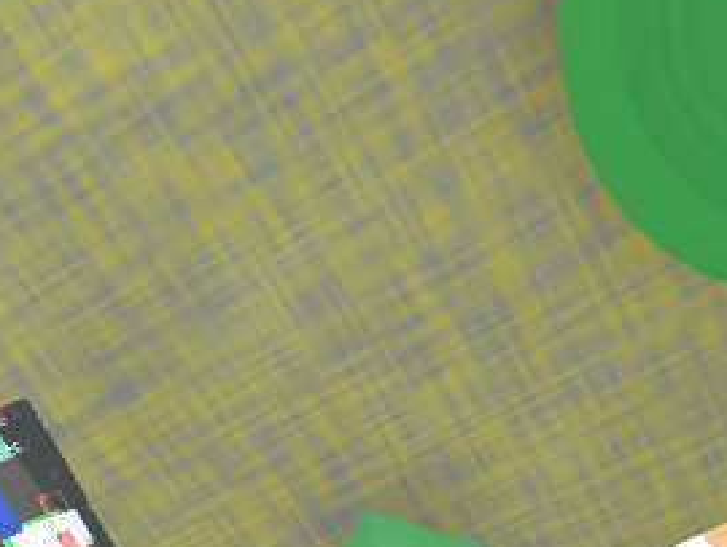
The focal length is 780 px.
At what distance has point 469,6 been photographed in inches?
8.91

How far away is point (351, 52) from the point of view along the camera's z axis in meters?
0.223

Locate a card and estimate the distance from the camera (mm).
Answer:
(14,521), 244 mm

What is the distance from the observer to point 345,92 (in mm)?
226

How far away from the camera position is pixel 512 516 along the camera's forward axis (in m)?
0.282
